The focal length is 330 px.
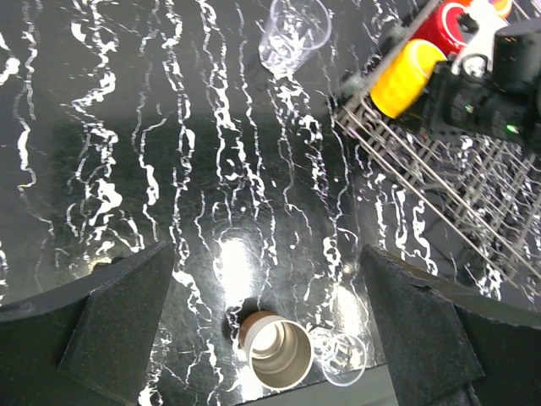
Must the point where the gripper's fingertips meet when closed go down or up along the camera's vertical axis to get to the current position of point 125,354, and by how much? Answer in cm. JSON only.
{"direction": "down", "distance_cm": 2.6}

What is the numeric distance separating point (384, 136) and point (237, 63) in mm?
262

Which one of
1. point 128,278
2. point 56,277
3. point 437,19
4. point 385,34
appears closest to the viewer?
point 128,278

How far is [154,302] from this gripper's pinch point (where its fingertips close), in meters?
0.052

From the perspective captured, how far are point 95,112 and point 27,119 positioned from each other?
76 mm

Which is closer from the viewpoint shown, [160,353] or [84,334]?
[84,334]

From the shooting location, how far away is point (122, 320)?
0.096m

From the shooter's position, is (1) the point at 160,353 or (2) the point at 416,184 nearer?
(1) the point at 160,353

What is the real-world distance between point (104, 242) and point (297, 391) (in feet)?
1.082

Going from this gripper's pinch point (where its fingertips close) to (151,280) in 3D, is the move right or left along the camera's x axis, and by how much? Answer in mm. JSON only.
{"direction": "left", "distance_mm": 42}

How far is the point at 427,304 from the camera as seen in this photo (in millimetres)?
91

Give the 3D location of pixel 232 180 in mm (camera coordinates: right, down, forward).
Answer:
(-56, -36, 465)

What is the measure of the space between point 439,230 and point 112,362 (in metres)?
0.578

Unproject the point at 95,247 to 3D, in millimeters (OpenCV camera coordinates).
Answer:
(-217, 51, 404)

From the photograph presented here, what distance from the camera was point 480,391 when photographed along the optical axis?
7.0 centimetres

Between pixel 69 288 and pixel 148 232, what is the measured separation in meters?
0.352

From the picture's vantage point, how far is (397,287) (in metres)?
0.111

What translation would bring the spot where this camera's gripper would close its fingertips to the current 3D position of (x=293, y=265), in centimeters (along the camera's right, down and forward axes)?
(3.4, 6.6, 33.0)

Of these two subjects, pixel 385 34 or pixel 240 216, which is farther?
pixel 385 34

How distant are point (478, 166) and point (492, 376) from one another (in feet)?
2.120

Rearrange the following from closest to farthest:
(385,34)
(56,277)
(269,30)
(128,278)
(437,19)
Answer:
(128,278)
(56,277)
(269,30)
(437,19)
(385,34)

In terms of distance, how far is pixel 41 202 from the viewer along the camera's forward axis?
39.2 cm

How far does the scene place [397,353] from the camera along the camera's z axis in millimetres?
111

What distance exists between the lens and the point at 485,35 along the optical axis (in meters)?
0.377

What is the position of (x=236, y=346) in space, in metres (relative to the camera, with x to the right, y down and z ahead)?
(-0.048, 0.189, 0.442)

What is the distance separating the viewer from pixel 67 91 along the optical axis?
0.414 metres

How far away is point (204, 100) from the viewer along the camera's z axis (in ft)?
1.528
